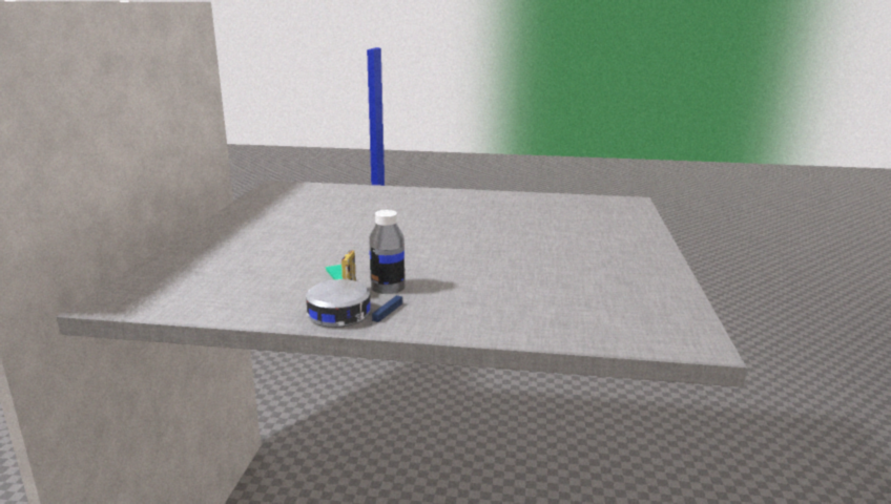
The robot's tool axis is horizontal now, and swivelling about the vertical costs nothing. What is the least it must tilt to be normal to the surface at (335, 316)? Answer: About 0 deg.
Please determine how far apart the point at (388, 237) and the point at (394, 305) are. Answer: About 3.8 inches.
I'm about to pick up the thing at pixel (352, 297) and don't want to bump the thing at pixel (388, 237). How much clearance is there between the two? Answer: About 1.6 inches.
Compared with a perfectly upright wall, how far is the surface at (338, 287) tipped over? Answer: About 90 deg.
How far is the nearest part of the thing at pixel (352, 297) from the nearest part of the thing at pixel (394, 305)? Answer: About 0.3 inches.
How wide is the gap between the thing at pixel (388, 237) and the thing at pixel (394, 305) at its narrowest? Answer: About 1.2 inches.
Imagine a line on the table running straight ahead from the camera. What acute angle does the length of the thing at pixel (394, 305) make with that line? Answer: About 26 deg.
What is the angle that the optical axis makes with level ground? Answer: About 21 deg.
